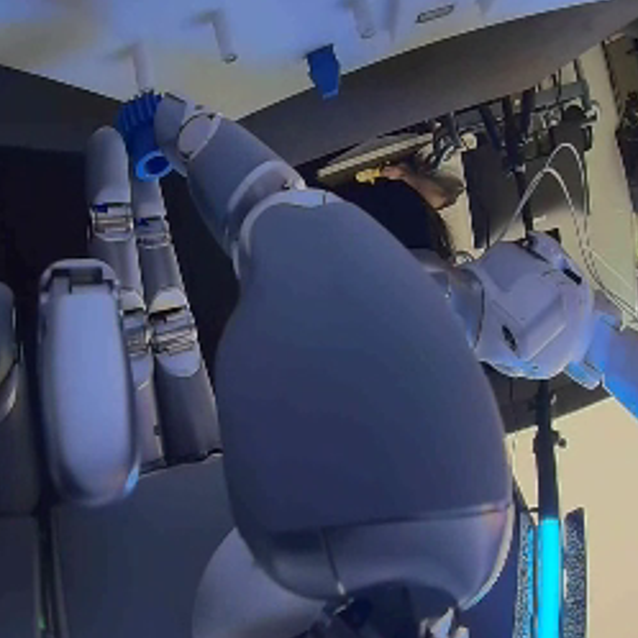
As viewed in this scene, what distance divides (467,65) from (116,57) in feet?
1.15

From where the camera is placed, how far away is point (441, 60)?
0.29m

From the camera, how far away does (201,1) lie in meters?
0.11

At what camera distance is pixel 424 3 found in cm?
15.6

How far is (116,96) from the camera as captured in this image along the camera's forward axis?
0.15m

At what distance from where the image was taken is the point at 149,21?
0.11m

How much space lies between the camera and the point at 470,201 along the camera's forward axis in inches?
56.80

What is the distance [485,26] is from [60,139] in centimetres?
33.7

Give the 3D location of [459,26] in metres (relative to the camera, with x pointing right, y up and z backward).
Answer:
(0.113, 0.161, -0.209)

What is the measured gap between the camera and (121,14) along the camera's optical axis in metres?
0.09

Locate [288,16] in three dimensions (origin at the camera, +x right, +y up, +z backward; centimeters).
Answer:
(-0.9, 12.1, -14.6)

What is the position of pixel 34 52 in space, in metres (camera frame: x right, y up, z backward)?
(-0.107, 0.083, -0.085)

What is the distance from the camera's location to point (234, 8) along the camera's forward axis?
0.12 metres

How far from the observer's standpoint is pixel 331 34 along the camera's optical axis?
0.591ft
